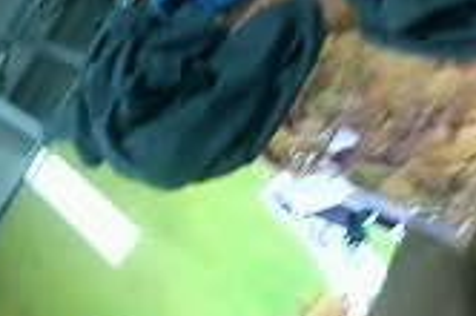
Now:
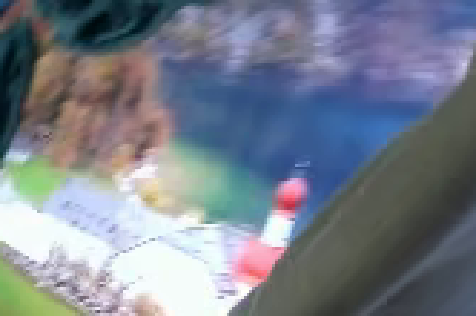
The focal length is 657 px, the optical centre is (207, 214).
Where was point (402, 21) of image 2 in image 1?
out of view
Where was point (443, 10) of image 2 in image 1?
out of view
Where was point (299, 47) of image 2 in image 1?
out of view
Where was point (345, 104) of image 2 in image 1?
out of view
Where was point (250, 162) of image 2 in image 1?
out of view
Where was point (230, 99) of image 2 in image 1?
out of view
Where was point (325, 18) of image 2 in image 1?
out of view
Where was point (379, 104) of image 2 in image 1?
out of view
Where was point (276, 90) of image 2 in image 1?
out of view
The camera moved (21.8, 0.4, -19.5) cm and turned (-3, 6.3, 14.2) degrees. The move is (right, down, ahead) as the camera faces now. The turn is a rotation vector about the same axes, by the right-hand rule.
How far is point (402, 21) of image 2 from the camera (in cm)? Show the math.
Same point in image 1: out of view, so can't triangulate
Depth by eye ≈ 47.6 cm
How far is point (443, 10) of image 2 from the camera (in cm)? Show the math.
Same point in image 1: out of view, so can't triangulate
Depth by eye ≈ 45.7 cm
